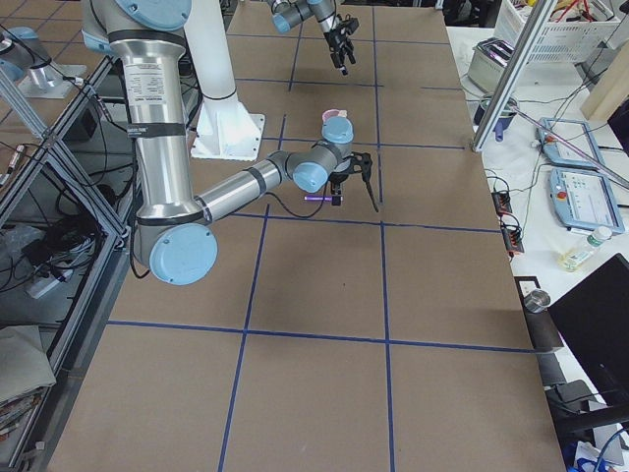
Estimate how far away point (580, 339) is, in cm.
91.0
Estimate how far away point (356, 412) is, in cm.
90.8
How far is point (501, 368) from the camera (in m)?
0.966
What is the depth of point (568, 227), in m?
1.348
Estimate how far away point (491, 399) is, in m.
0.921
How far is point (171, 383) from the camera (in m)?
0.943
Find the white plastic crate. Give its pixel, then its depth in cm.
(572, 28), 183.1 cm
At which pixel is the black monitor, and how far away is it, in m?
(592, 320), 0.858 m
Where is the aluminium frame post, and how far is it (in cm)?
(538, 23), 102.9 cm
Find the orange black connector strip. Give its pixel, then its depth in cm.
(513, 236), 128.1 cm
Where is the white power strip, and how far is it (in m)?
(34, 290), 1.868 m
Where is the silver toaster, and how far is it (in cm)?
(490, 57), 175.0 cm
